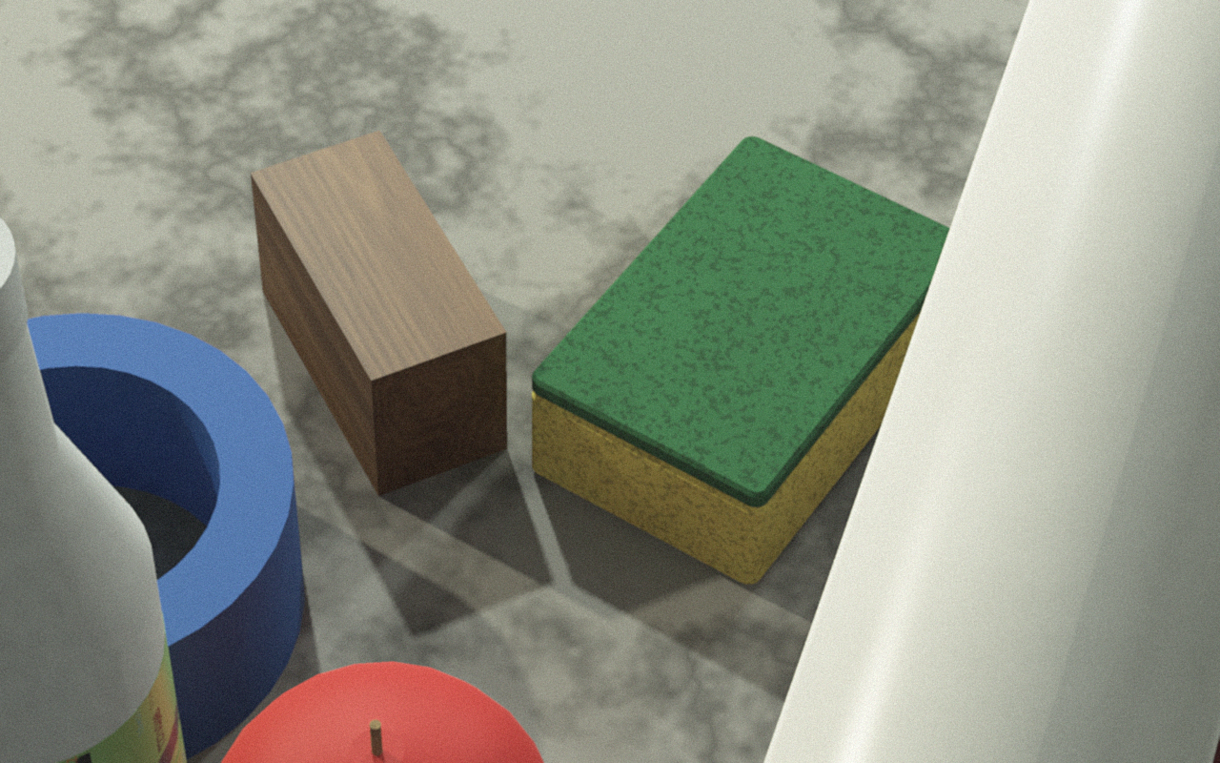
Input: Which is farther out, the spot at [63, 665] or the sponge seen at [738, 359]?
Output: The sponge seen at [738, 359]
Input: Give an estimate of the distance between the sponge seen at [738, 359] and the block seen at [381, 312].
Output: 9.2 cm
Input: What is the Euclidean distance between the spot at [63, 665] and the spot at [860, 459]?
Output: 28.1 cm
